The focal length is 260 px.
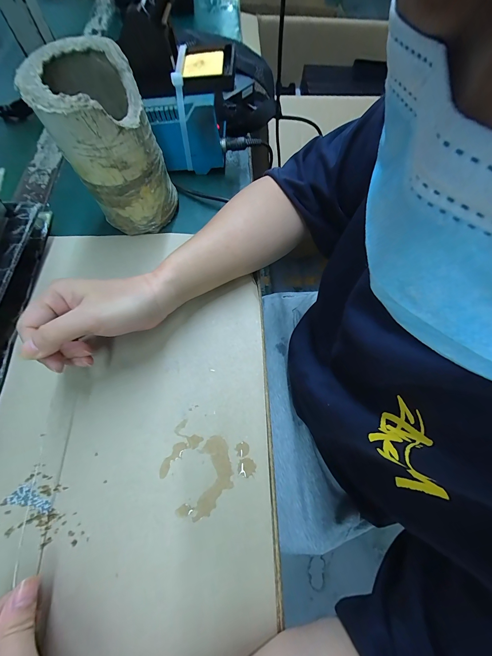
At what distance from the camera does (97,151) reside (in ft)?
0.813

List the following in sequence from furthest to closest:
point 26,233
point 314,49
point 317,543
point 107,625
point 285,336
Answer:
point 314,49 → point 285,336 → point 317,543 → point 26,233 → point 107,625

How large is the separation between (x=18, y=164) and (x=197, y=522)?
65.2 centimetres

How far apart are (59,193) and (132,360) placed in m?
0.299

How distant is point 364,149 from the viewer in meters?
0.248

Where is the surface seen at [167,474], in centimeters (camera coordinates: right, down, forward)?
(-7.3, 13.6, 24.5)

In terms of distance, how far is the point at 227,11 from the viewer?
2.303 ft

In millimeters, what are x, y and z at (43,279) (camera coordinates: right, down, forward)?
(-245, -59, 319)

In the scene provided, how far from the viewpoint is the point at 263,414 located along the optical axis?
0.267 meters

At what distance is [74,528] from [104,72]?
0.428m

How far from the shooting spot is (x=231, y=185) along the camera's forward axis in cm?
40.0

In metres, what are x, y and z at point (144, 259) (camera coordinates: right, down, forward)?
(-0.141, -0.096, 0.365)

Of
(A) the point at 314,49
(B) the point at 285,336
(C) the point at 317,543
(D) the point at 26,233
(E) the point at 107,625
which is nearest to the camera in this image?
(E) the point at 107,625

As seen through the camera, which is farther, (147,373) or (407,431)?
(147,373)

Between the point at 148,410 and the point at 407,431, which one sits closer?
the point at 407,431

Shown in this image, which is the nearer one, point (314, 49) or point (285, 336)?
point (285, 336)

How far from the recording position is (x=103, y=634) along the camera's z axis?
0.663 ft

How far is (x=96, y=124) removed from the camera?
22.9 centimetres

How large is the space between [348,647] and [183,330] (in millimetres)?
287

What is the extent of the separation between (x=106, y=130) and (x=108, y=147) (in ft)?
0.047

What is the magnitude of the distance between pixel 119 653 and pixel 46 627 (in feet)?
0.202

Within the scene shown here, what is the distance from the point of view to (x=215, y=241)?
0.896 feet

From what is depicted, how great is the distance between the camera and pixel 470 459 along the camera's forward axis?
0.518 ft
